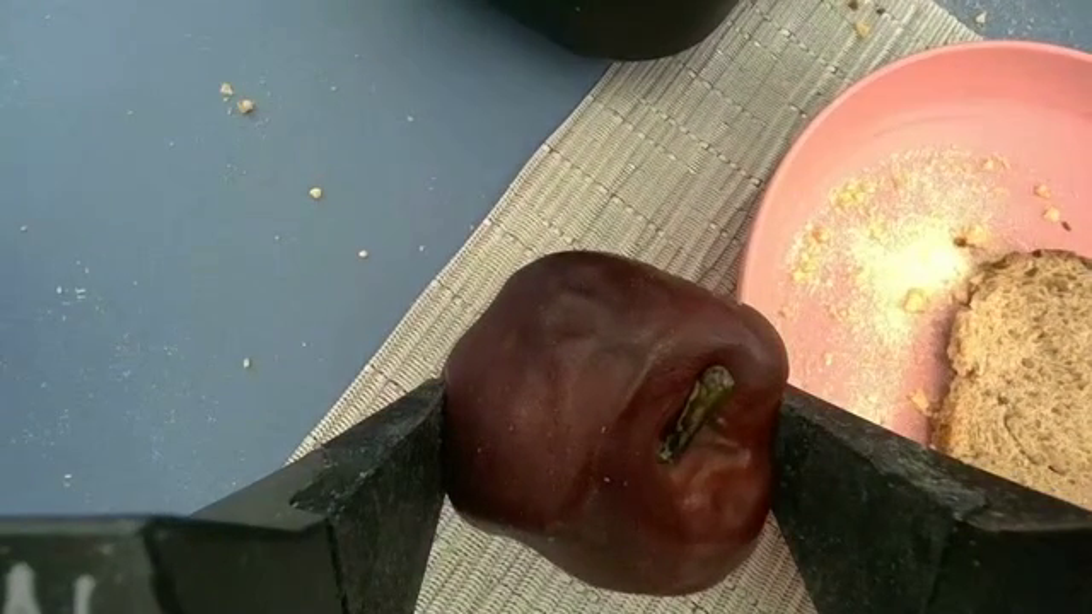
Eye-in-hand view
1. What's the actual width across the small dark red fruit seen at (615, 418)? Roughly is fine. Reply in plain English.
Best guess: 6 centimetres.
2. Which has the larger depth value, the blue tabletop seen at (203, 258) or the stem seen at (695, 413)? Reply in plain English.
the blue tabletop
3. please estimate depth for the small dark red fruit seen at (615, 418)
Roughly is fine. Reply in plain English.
The small dark red fruit seen at (615, 418) sits about 8 centimetres away.
